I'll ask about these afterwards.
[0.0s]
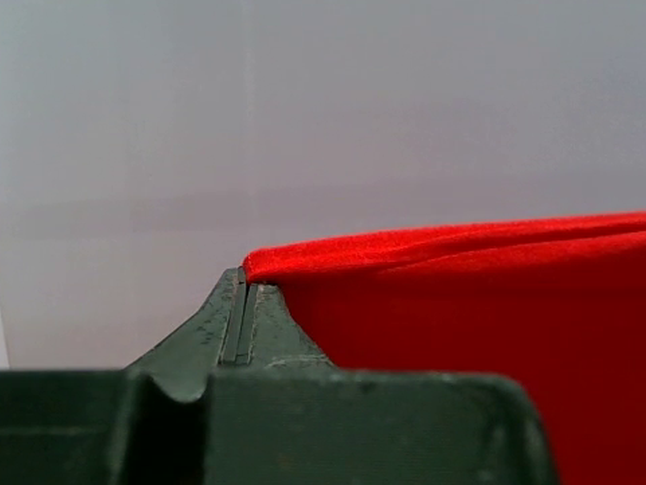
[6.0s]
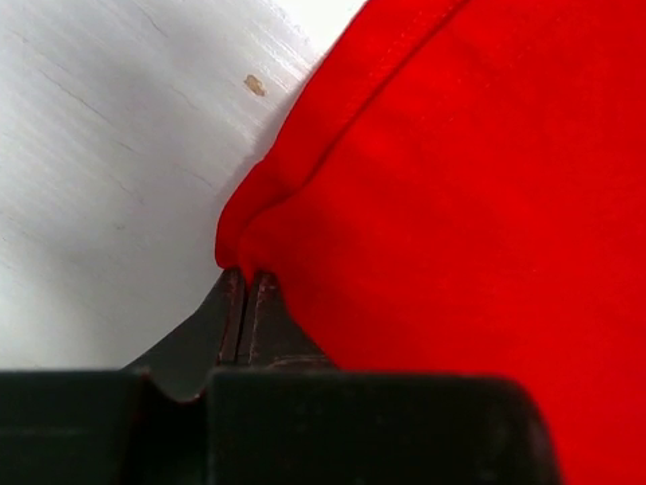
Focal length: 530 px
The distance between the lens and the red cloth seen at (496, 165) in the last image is 14.2 cm.
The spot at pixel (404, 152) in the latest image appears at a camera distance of 13.8 cm.
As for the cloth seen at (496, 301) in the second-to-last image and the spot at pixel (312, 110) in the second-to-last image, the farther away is the spot at pixel (312, 110) in the second-to-last image.
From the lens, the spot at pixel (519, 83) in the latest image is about 13.2 cm away.
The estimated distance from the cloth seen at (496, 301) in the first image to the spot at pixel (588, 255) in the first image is 2.7 cm.
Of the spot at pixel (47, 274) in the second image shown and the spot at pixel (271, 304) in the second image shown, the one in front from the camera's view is the spot at pixel (271, 304) in the second image shown.
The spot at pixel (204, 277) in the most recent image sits 15.2 cm from the camera.
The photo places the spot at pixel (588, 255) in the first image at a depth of 15.0 cm.
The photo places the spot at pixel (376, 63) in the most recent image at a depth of 12.7 cm.
